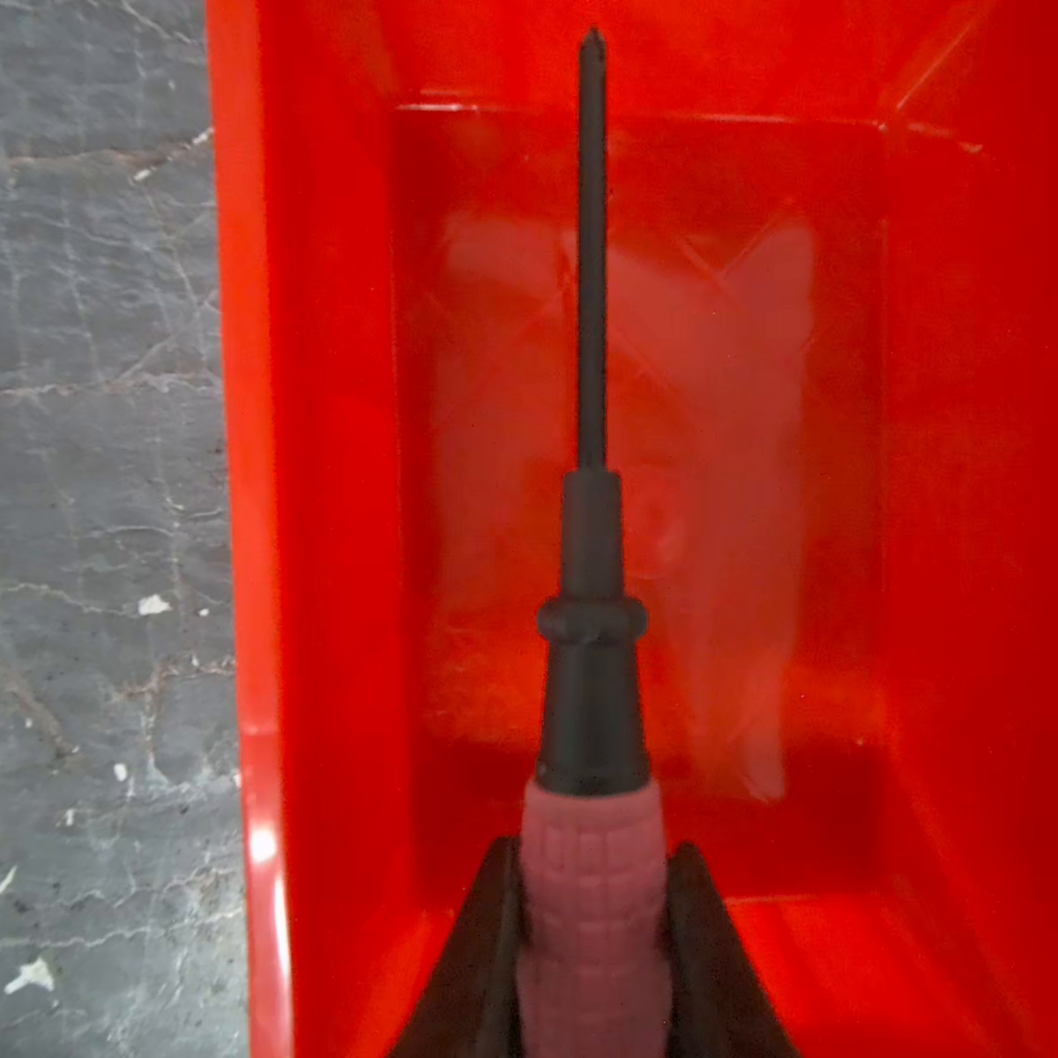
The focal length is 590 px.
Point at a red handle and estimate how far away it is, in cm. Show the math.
Position in the image: (615, 982)
Edge pixels: (527, 919), (661, 919)
Size in pixels = 661 − 527 = 134 px
Real size ≈ 1.6 cm
Depth = focal length × real size / size in pixels = 590 × 1.6 / 134 = 7.0 cm
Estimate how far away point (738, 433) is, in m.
0.143
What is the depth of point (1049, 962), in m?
0.096
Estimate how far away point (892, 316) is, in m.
0.142
